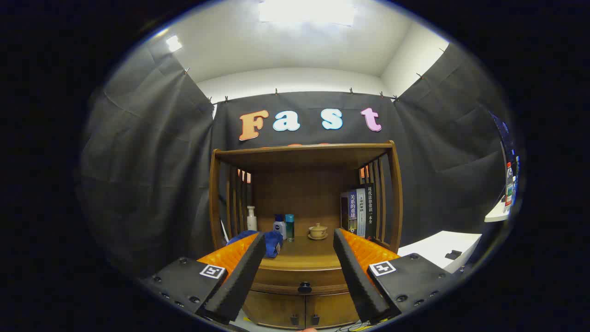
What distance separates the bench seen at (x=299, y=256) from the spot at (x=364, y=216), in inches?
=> They're about 11.7 in apart.
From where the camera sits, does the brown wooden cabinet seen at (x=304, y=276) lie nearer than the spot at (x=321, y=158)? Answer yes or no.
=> Yes
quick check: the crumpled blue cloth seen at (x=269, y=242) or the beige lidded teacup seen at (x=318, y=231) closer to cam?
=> The crumpled blue cloth sits closer.
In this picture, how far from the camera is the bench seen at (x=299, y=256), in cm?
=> 46.2 cm.
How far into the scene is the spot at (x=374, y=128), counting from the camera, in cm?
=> That's 154.0 cm.
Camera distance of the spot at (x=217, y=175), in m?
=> 0.464 m, roughly.
